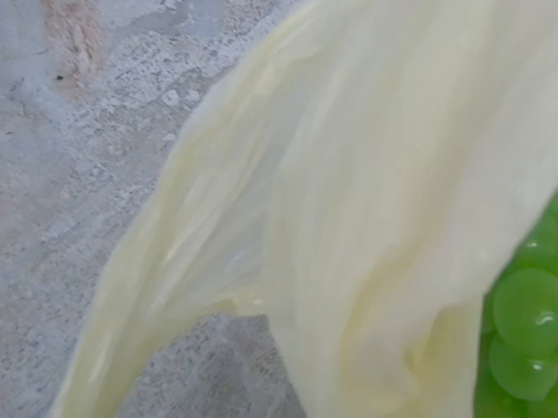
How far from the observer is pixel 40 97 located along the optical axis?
8.50 inches

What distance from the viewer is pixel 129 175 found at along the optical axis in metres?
0.203

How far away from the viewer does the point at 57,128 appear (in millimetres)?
211

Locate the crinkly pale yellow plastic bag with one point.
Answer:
(429, 82)

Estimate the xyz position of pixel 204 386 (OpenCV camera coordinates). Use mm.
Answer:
(-20, 50, 178)

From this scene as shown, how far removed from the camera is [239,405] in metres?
0.175

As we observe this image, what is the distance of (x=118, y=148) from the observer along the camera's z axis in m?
0.207

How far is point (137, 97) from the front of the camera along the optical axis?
212 millimetres

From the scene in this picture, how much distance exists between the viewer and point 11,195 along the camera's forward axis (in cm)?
20.5

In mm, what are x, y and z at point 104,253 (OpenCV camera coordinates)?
(-52, 13, 195)

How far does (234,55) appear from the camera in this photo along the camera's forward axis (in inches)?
8.47
